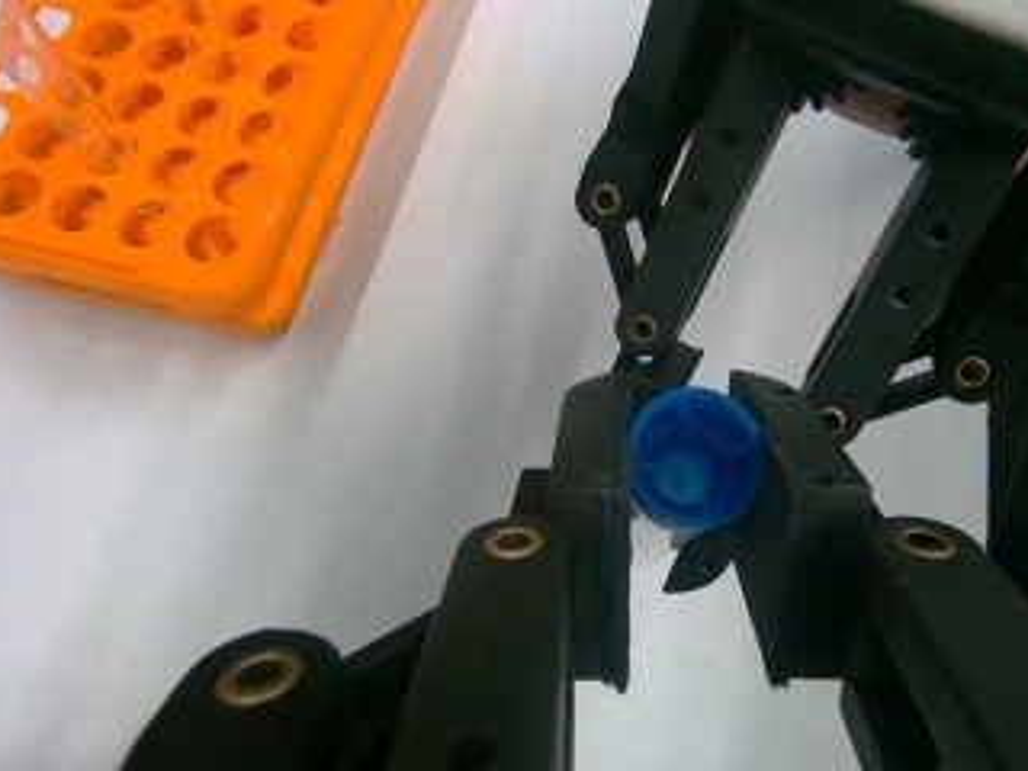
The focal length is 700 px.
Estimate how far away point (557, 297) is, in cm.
28.2
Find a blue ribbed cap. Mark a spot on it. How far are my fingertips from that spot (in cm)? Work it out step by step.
Where the fingertips would meet: pixel (677, 425), depth ≈ 11.2 cm
Blue ribbed cap: pixel (695, 460), depth ≈ 9.4 cm
Ahead = object depth - fingertip depth = 9.4 - 11.2 = -1.8 cm
Right of the fingertips ≈ 0.1 cm
Down from the fingertips ≈ 0.4 cm
Distance = √(ahead² + right² + down²) = √((-1.8)² + 0.1² + 0.4²) = 1.8 cm
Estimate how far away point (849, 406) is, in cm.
12.7
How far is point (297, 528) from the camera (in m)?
0.243
